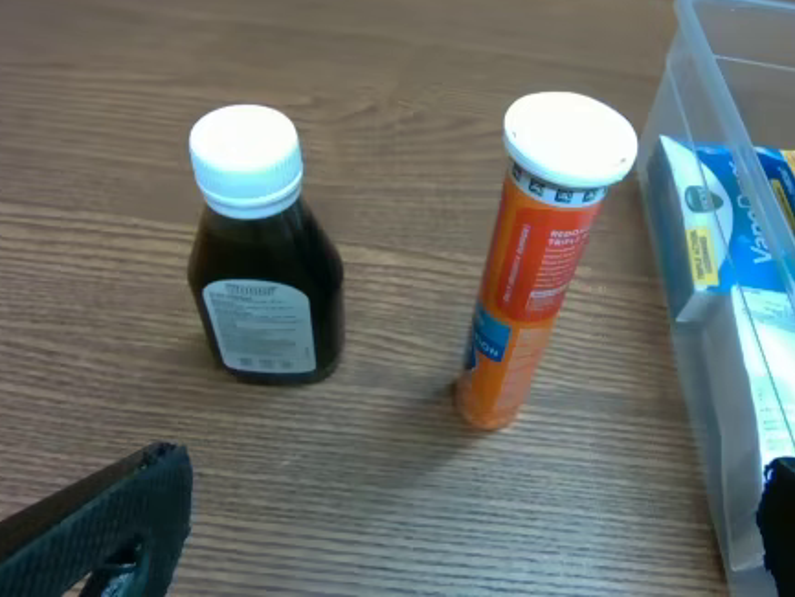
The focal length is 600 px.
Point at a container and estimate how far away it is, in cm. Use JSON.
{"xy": [571, 140], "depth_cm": 14.4}
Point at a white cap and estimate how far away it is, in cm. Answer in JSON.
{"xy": [245, 146], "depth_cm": 16.5}
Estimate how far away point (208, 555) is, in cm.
19.4
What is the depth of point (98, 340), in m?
0.240
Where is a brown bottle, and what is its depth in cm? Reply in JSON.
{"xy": [265, 263], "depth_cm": 18.6}
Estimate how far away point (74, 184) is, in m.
0.294
